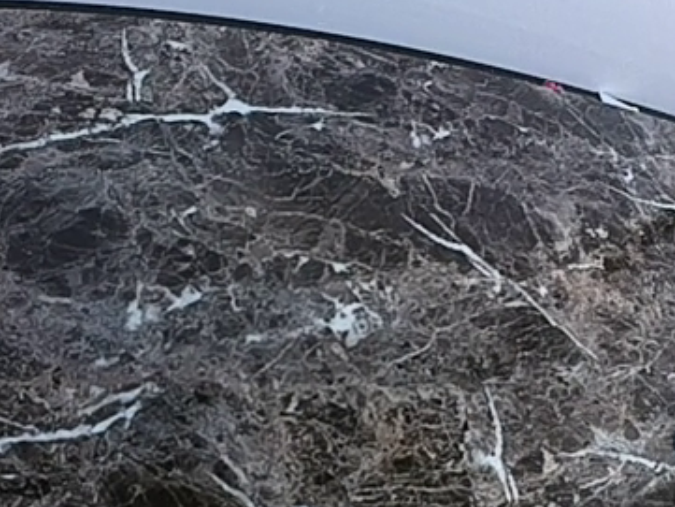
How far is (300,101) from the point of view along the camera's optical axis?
0.44 meters

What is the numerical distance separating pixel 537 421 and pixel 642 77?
475 millimetres

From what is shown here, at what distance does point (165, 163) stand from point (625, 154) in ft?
1.48

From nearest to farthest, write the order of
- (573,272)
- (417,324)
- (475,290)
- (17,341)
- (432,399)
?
1. (17,341)
2. (432,399)
3. (417,324)
4. (475,290)
5. (573,272)

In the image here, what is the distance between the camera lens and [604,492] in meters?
0.37

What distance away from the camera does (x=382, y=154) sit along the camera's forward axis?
1.459 feet

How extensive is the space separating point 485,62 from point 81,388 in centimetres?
48.0

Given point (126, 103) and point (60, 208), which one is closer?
point (60, 208)

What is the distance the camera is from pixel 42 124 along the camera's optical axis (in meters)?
0.35

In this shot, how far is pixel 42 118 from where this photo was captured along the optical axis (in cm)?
35.2

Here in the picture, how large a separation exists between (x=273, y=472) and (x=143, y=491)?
64 mm

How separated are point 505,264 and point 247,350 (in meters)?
0.20

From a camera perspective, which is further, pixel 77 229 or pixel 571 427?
pixel 571 427

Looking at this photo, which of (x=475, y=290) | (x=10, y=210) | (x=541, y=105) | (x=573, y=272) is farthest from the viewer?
(x=541, y=105)

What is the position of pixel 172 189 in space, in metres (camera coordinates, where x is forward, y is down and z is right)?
(0.361, -0.037, -0.095)

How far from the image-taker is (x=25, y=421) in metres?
0.26

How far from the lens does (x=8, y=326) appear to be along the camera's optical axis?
282 millimetres

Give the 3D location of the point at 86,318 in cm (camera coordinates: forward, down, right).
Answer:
(30.1, 3.2, -12.4)

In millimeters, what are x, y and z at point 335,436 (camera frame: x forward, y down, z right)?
(319, 93, -1)

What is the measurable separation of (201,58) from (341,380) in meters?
0.24

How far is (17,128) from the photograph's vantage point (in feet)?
1.12

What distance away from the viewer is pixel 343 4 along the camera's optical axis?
0.50m

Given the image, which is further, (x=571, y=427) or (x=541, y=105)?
(x=541, y=105)
